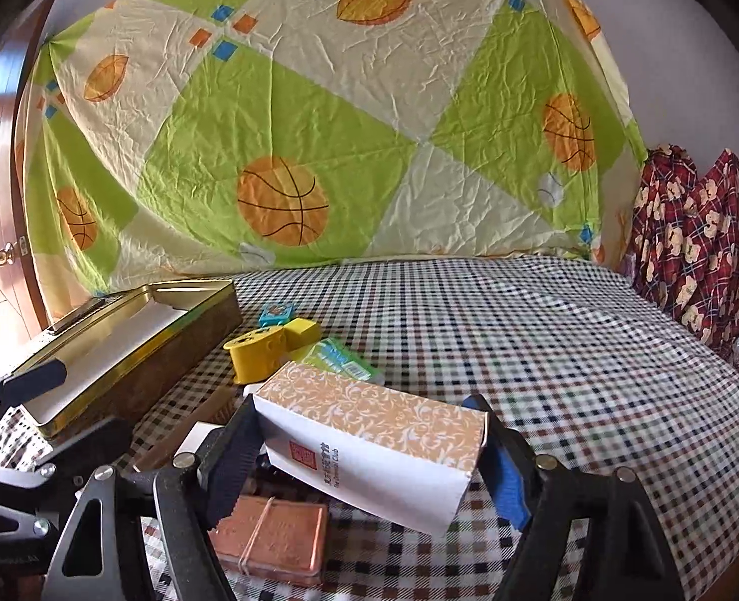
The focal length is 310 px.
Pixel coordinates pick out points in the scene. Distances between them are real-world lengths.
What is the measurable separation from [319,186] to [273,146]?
10.4cm

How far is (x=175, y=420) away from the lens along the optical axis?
19.6 cm

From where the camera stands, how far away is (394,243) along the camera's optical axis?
1.709 ft

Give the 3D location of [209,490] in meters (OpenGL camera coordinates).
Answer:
(-0.041, -0.048, -0.060)

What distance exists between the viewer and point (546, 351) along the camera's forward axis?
25.9cm

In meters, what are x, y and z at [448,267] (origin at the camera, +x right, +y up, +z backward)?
(0.131, 0.056, -0.499)

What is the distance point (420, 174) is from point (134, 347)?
49.4 cm

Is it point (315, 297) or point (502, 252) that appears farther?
point (502, 252)

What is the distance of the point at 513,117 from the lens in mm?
432

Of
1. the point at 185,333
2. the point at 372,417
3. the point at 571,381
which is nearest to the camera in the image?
the point at 372,417

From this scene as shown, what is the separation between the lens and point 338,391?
0.330 ft

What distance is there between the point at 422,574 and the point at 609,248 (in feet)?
2.269

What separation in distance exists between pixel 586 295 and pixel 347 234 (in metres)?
0.399

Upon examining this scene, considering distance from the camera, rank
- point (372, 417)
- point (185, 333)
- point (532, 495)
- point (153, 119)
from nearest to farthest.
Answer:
point (532, 495)
point (372, 417)
point (185, 333)
point (153, 119)

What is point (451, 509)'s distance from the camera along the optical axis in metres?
0.076

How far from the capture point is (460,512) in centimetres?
12.7

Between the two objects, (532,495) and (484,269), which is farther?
(484,269)

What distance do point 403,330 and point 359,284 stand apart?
0.508 ft

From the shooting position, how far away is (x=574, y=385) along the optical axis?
209 millimetres

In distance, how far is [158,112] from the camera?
0.386 m

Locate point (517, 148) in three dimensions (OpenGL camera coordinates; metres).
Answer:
(0.265, 0.275, -0.453)

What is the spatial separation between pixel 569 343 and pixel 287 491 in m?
0.290

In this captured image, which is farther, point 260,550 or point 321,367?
point 321,367
